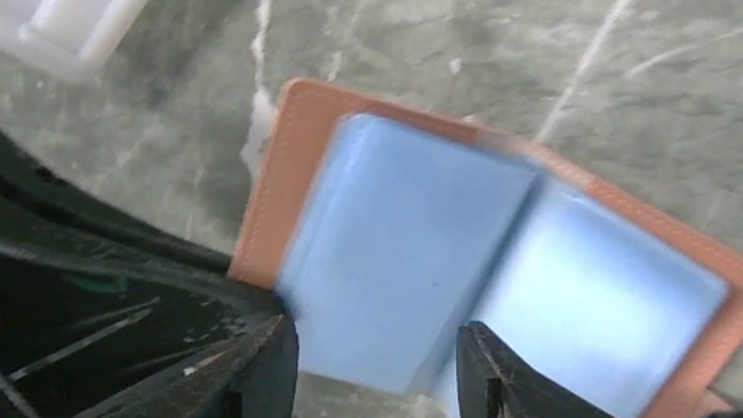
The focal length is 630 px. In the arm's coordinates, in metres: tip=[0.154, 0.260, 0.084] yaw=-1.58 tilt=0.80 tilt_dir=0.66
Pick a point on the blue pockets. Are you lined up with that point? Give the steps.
Blue pockets: at (517, 262)
Where the gripper would land if lowered straight down: (482, 271)
Gap right in the image ≈ 0.009 m
Gap up in the image ≈ 0.003 m
Image right, in the arm's axes = (cos(yaw), sin(yaw)) = (cos(-1.58), sin(-1.58)) = (-0.009, -1.000)
Image up, in the arm's axes = (-sin(yaw), cos(yaw)) = (1.000, -0.009)
Move = gap right × image right + gap up × image up = 0.009 × (-0.009, -1.000) + 0.003 × (1.000, -0.009) = (0.003, -0.009) m
Target = tip + move = (0.154, 0.260) + (0.003, -0.009) = (0.157, 0.251) m
Distance to move = √(0.003² + (-0.009)²) = 0.009 m
Lined up (within 0.02 m)? 0.009 < 0.02, so yes
